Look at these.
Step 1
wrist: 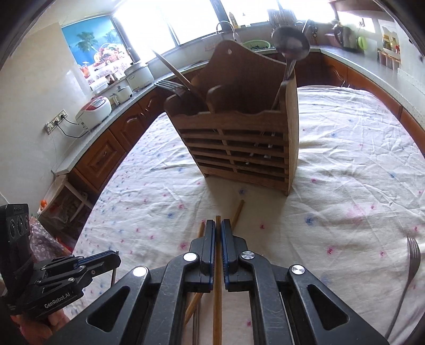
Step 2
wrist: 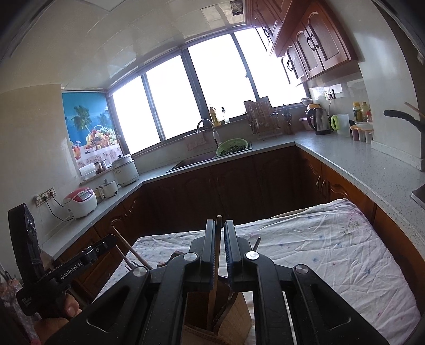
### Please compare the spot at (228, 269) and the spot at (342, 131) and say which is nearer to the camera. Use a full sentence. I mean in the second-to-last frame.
From the camera's viewpoint, the closer of the spot at (228, 269) and the spot at (342, 131) is the spot at (228, 269).

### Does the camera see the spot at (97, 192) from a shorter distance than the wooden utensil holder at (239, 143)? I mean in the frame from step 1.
no

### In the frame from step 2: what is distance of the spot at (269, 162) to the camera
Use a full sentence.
The spot at (269, 162) lies at roughly 123.3 cm from the camera.

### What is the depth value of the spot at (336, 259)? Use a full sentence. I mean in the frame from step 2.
The spot at (336, 259) is at a depth of 25.4 cm.

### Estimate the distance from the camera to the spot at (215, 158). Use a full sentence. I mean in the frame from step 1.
The camera is separated from the spot at (215, 158) by 22.6 cm.

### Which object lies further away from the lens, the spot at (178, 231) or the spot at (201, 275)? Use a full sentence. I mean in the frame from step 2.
Depth comparison of the spot at (178, 231) and the spot at (201, 275): the farther is the spot at (178, 231).

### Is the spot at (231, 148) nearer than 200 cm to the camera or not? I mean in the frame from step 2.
yes

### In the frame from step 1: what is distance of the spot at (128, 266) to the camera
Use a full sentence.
The spot at (128, 266) sits 20.1 cm from the camera.

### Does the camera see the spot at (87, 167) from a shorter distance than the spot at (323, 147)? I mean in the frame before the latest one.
no

